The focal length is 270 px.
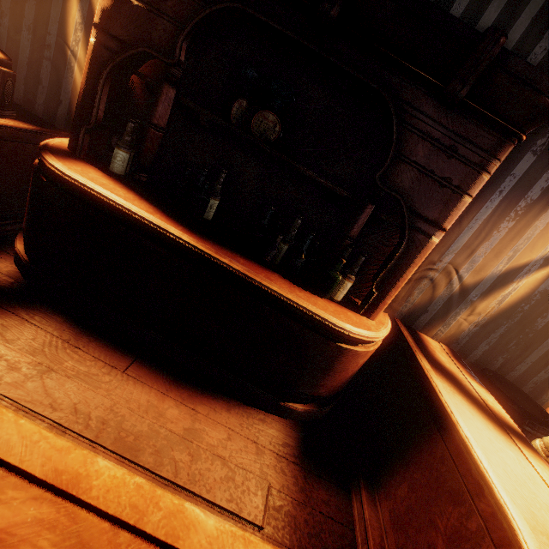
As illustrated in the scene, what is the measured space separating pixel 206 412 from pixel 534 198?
3.12 metres

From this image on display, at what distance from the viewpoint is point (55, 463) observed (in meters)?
0.58

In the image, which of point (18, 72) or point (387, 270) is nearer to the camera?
point (387, 270)

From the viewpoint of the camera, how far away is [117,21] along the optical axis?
1929mm

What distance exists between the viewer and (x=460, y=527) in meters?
1.30

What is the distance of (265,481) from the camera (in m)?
1.75

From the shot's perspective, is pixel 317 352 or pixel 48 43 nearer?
pixel 317 352

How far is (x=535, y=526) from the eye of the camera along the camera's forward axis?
1.17 m

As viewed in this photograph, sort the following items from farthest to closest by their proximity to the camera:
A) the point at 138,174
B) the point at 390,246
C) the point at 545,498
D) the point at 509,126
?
the point at 390,246 > the point at 138,174 > the point at 509,126 > the point at 545,498

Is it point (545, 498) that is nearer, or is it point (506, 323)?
point (545, 498)

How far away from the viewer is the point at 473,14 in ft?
6.43

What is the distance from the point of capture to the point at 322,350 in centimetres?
206

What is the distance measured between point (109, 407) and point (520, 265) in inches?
135

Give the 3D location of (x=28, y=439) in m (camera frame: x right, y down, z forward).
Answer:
(-0.53, 0.36, 0.59)

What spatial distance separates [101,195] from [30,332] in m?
1.04

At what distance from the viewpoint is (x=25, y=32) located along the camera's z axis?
7.88 feet

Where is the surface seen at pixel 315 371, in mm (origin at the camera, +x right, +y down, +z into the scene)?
(318, 753, 2141)

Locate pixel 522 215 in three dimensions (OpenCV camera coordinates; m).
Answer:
(2.10, -0.50, 2.33)

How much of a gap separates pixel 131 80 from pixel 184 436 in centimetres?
284

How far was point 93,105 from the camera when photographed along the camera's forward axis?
2.13 meters

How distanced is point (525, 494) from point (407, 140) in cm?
211

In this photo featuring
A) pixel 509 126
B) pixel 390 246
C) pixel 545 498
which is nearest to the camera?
pixel 545 498

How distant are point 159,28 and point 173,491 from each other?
2.93 meters
